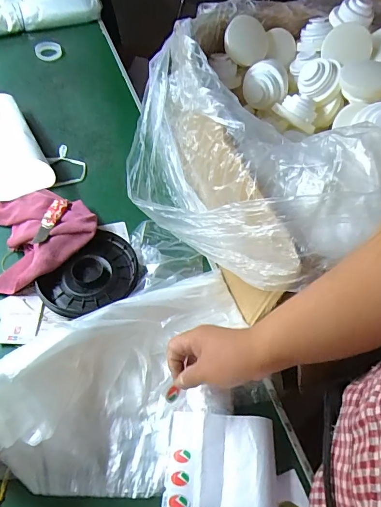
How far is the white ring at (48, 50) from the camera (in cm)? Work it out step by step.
Edges: (34, 51), (62, 51)
Actual size: about 6.6 cm
Size in pixels = 62 - 34 = 28 px
Focal length: about 390 px
Depth = focal length * actual size / size in pixels = 390 * 6.6 / 28 = 91.9 cm
